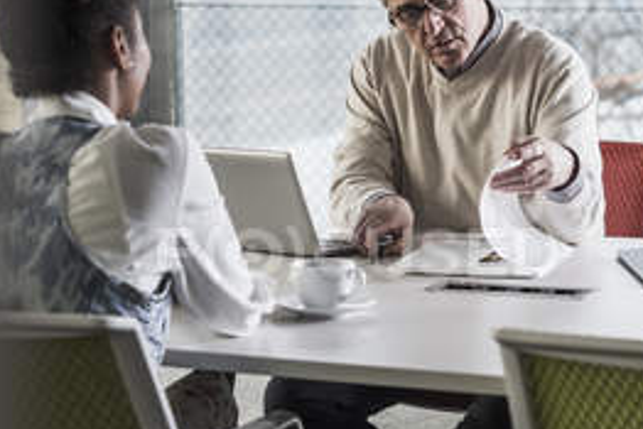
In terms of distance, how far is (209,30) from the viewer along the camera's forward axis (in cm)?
540

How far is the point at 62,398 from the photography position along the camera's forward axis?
190cm

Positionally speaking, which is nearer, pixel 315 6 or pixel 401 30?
pixel 401 30

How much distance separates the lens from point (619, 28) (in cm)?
483

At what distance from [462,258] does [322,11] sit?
8.45 ft

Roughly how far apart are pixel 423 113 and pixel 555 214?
16.5 inches

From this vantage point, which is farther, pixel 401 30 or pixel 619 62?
pixel 619 62

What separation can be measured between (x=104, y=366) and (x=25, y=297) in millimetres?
205

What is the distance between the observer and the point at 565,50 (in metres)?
3.05

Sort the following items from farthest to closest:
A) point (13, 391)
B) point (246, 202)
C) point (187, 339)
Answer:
1. point (246, 202)
2. point (187, 339)
3. point (13, 391)

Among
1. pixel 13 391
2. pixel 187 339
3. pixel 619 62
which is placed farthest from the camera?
pixel 619 62

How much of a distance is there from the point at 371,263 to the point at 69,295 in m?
0.82

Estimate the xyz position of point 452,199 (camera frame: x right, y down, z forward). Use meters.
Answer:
(0.26, -0.03, 3.08)

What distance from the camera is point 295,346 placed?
219 cm

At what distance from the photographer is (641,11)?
4.78 meters

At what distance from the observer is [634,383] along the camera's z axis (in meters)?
1.63

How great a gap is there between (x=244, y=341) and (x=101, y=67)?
17.5 inches

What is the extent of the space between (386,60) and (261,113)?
2.26m

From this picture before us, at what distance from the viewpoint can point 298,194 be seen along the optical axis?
8.69 feet

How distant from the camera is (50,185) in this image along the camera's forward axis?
2.01 m

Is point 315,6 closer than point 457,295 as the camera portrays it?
No

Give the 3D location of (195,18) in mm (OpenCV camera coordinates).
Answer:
(-439, -682, 5404)

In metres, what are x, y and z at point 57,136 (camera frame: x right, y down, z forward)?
(-0.34, -0.10, 2.01)
